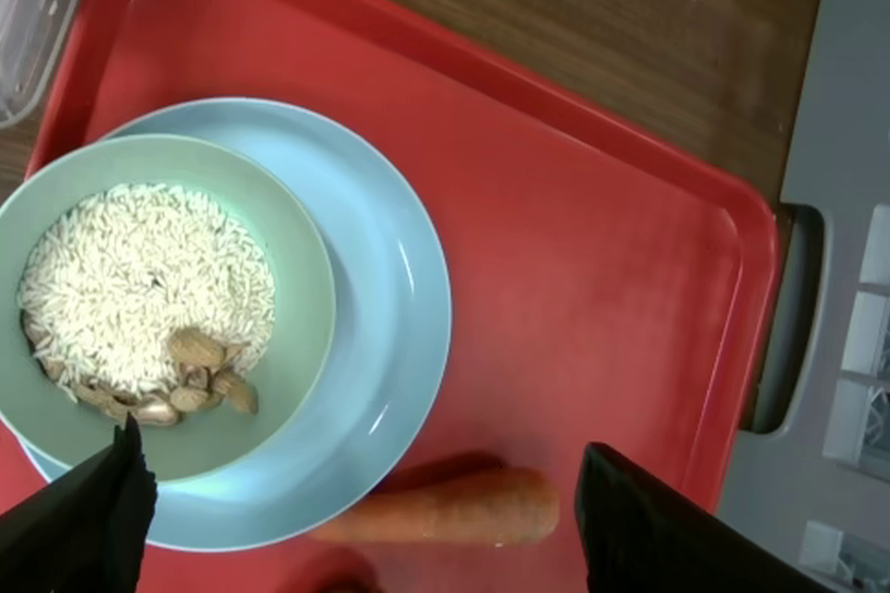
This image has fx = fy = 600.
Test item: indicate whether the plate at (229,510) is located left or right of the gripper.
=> Left
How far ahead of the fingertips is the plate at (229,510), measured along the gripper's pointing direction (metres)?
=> Around 0.114 m
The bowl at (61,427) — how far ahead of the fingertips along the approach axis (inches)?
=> Around 3.5 in
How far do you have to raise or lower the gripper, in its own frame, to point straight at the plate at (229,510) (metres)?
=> Down 0.138 m
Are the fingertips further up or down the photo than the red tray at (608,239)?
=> Down
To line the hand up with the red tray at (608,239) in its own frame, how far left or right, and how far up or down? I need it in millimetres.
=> Right 137 mm, then down 64 mm
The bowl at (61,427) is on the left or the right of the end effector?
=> Left
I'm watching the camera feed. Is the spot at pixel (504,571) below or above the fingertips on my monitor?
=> Below
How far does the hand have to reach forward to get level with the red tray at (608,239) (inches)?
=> Around 9.3 in
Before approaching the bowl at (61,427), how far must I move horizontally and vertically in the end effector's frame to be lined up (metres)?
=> Left 0.104 m, then down 0.069 m
